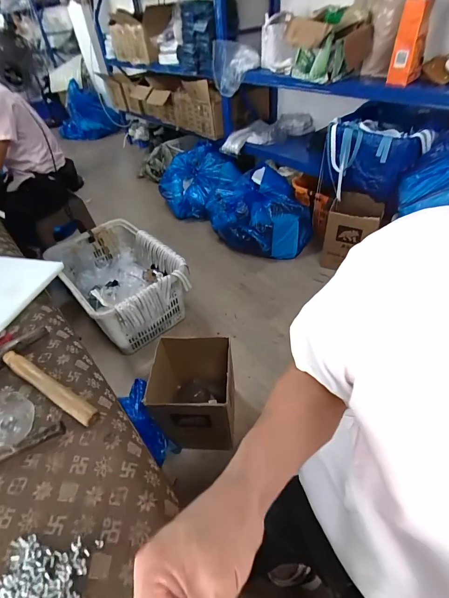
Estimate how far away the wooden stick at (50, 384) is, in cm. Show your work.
Edge pixels: (6, 353), (94, 421)
True size ≈ 17.6 cm
Size in the image = sqrt((94 - 6)^2 + (421 - 353)^2) = 111 px
Focal length ≈ 310 px
Distance = focal length * true size / size in the image = 310 * 17.6 / 111 = 49.2 cm
